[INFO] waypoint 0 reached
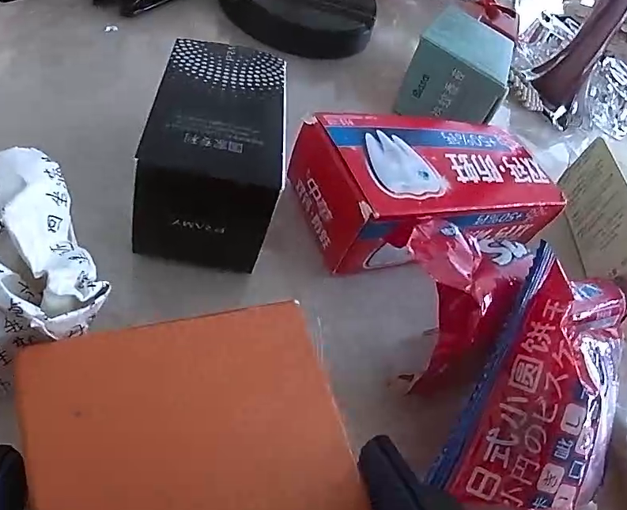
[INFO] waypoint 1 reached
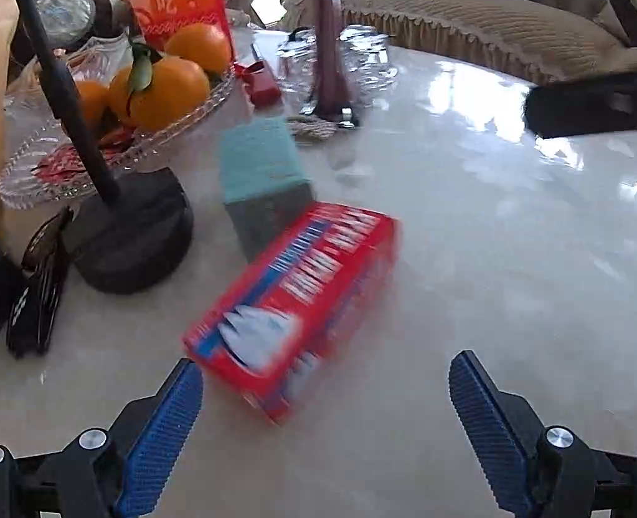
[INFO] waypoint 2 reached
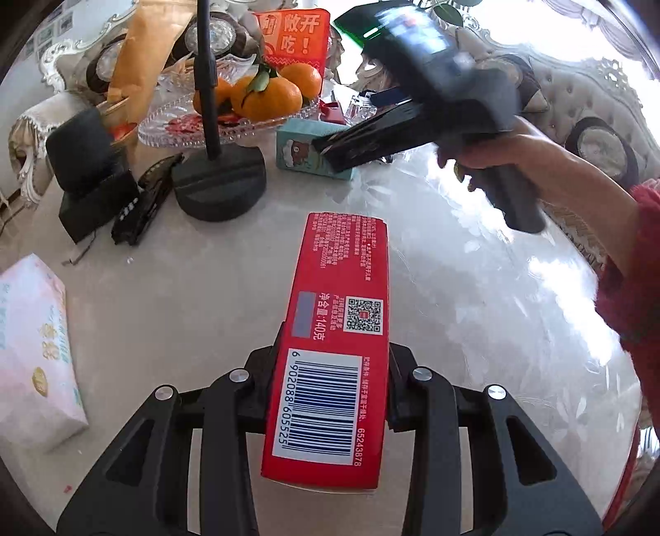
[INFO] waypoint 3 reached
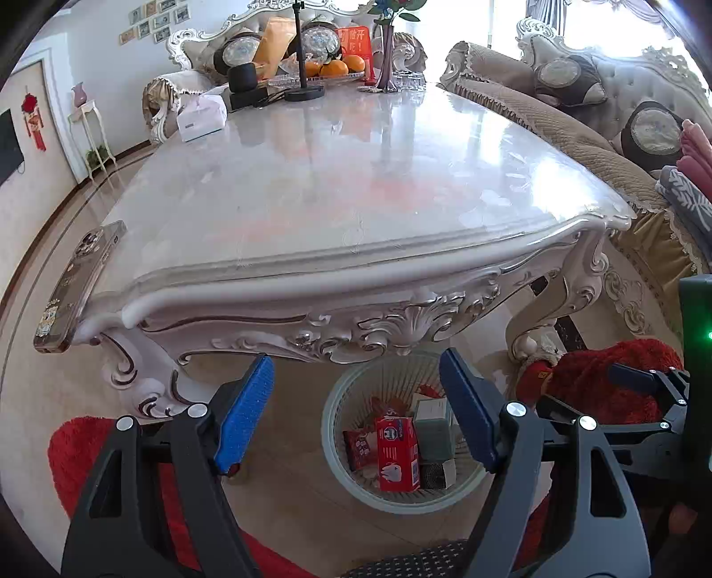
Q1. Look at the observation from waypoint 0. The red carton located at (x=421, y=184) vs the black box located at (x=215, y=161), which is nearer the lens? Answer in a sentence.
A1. Comparing the red carton located at (x=421, y=184) with the black box located at (x=215, y=161), the nearer to the camera is the black box.

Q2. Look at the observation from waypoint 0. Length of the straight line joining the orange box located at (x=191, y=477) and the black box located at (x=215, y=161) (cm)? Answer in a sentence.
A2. A string stretched from the orange box located at (x=191, y=477) to the black box located at (x=215, y=161) would measure 7.9 centimeters.

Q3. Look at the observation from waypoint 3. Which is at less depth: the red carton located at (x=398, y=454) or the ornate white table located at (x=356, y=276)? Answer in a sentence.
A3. Looking at the red carton located at (x=398, y=454) and the ornate white table located at (x=356, y=276), the camera sits closer to the ornate white table.

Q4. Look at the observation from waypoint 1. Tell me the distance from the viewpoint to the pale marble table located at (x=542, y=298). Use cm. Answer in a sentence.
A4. The camera is separated from the pale marble table located at (x=542, y=298) by 18.1 centimeters.

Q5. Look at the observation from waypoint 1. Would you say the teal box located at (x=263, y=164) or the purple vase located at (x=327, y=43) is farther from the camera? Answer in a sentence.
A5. Of the teal box located at (x=263, y=164) and the purple vase located at (x=327, y=43), the camera is farther from the purple vase.

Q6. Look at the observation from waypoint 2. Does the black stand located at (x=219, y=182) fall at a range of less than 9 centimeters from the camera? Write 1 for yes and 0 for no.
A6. 0

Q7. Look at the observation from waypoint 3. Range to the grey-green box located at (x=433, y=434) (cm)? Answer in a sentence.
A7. The camera's distance to the grey-green box located at (x=433, y=434) comes out to 31.5 centimeters.

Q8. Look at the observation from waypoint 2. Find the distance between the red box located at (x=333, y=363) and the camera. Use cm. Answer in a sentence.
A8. Along the camera's viewing axis, the red box located at (x=333, y=363) is 7.5 centimeters out.

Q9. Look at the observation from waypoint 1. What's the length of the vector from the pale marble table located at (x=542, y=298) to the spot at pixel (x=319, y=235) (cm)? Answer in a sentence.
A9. The distance separating the pale marble table located at (x=542, y=298) and the spot at pixel (x=319, y=235) is roughly 12.5 centimeters.

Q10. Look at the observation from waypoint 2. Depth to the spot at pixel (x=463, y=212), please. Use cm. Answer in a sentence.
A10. The camera is separated from the spot at pixel (x=463, y=212) by 25.7 centimeters.

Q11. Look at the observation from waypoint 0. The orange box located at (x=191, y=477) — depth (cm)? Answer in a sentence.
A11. The camera's distance to the orange box located at (x=191, y=477) comes out to 8.6 centimeters.

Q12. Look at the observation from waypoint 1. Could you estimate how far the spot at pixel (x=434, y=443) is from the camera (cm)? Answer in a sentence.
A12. The scene depth at the spot at pixel (x=434, y=443) is 14.3 centimeters.

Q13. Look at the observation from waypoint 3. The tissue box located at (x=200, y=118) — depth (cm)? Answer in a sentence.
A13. The distance from the camera to the tissue box located at (x=200, y=118) is 38.2 centimeters.

